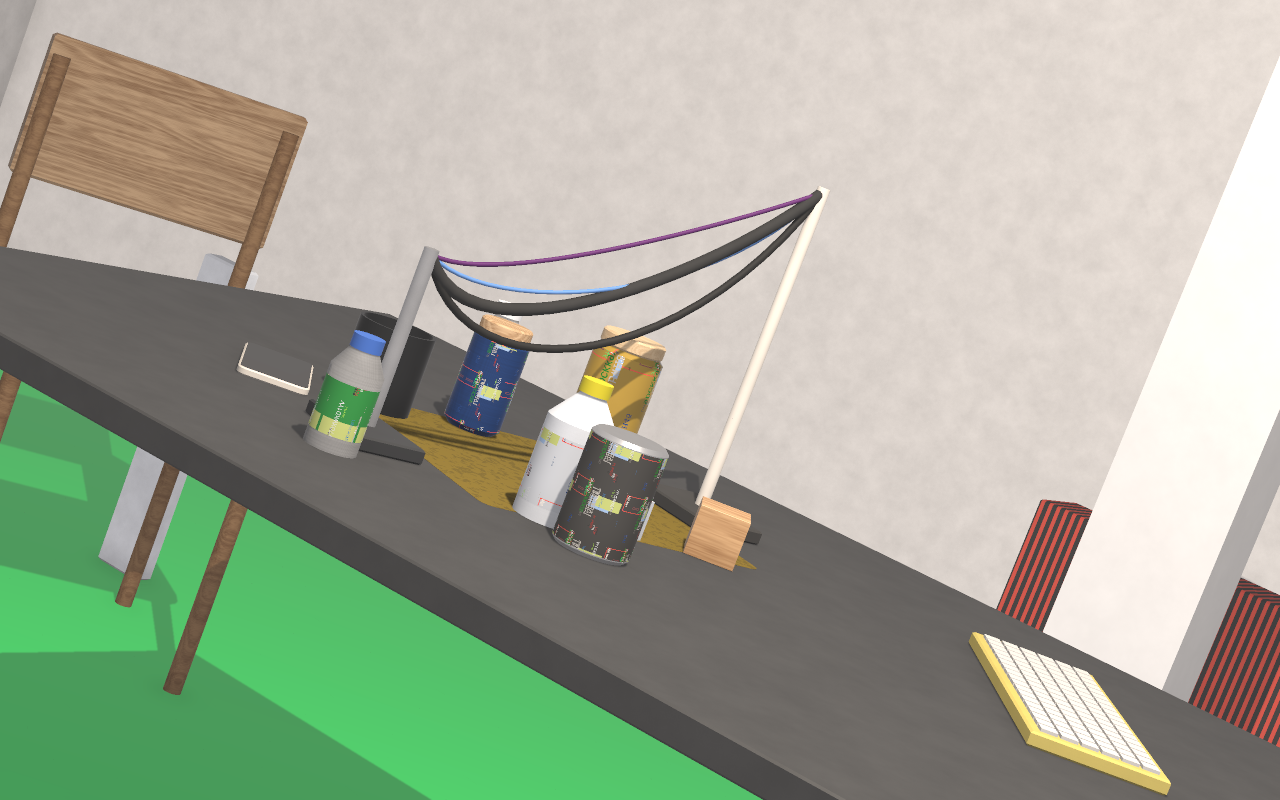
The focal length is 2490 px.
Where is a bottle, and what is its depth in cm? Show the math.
Pixel: (347, 397)
Opposite edges: (327, 452), (370, 334)
Apparent size = sqrt((370 - 327)^2 + (452 - 334)^2) = 126 px
Real size ≈ 11.3 cm
Distance = focal length * real size / apparent size = 2490 * 11.3 / 126 = 223.3 cm
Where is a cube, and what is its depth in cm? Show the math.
Pixel: (717, 533)
Opposite edges: (707, 561), (728, 506)
Apparent size = sqrt((728 - 707)^2 + (561 - 506)^2) = 59 px
Real size ≈ 5.7 cm
Distance = focal length * real size / apparent size = 2490 * 5.7 / 59 = 240.6 cm
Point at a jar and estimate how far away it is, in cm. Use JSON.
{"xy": [487, 379], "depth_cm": 257.9}
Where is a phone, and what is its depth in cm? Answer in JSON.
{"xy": [275, 369], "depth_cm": 248.4}
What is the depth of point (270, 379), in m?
2.440
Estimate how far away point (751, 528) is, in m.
2.571
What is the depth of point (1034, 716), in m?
2.174
